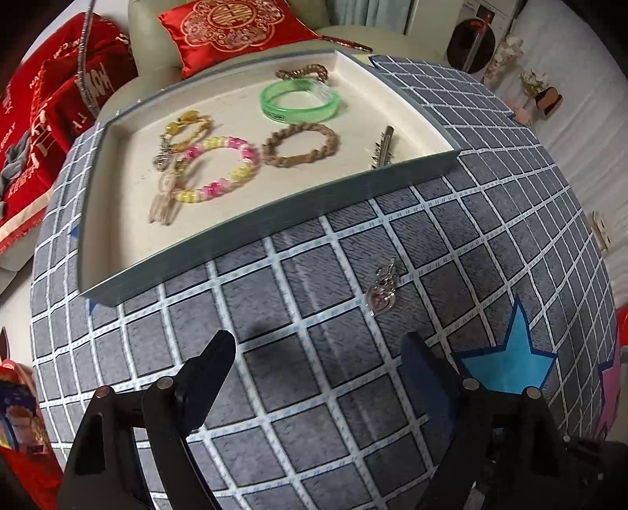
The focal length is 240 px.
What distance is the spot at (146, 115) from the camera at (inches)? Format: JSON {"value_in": 7}
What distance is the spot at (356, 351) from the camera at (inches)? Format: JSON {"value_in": 5}
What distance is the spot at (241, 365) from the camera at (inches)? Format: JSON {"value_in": 5}
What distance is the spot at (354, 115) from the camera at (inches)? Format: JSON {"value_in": 8}
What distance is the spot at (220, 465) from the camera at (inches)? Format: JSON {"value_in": 4}
